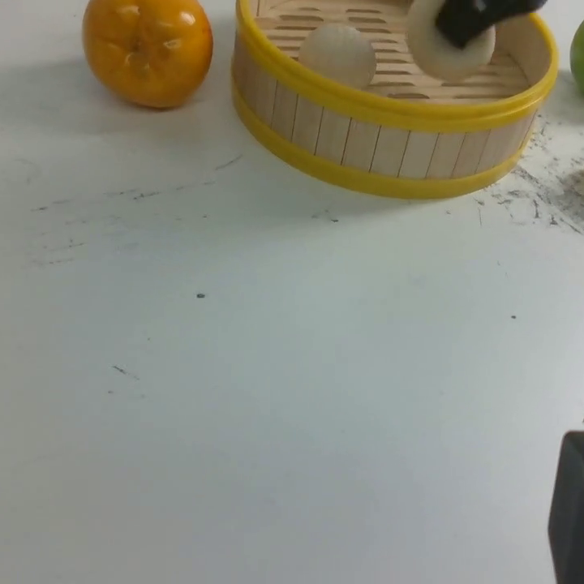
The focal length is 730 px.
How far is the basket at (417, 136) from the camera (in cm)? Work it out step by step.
True size ~ 20.0 cm
Opposite edges: (233, 84), (537, 110)
Size in the image = sqrt((537 - 233)**2 + (110 - 84)**2) = 305 px
Distance = focal length * true size / size in the image = 730 * 20.0 / 305 = 47.9 cm
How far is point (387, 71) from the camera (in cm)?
52.4
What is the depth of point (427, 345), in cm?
39.4
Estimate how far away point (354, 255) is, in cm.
43.3
